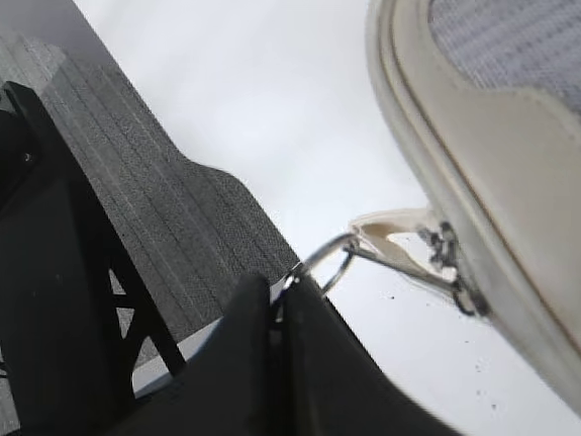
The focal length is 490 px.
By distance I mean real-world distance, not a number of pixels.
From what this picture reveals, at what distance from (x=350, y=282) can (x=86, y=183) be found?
0.794 ft

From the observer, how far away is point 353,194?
0.928ft

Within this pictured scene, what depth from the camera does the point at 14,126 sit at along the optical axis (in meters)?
0.392

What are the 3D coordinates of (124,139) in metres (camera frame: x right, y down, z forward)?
(-0.552, -0.263, 1.645)

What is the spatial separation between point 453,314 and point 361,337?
5.2cm

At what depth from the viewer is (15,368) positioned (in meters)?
0.431

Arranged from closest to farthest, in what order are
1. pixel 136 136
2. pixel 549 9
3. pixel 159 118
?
pixel 549 9
pixel 159 118
pixel 136 136

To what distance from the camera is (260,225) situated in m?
1.364

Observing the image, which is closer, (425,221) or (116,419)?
(425,221)

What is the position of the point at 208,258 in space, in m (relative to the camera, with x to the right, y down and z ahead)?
(-0.239, 0.118, 1.448)

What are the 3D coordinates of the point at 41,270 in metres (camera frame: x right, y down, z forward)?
(-0.204, 0.043, 0.408)

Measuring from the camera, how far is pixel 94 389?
0.402 metres

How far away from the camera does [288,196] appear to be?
304 millimetres

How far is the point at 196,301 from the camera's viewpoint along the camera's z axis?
1.470m

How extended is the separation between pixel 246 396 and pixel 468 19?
0.244m

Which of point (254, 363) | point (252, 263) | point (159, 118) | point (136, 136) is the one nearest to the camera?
point (254, 363)

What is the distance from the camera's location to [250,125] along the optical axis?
0.319m

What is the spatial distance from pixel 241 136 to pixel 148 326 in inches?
9.19

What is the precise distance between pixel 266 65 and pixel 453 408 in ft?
0.732

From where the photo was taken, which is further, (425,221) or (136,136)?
(136,136)

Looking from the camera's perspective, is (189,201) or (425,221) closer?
(425,221)

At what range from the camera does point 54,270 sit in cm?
40.3

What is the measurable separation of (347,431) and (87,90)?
74.77 inches
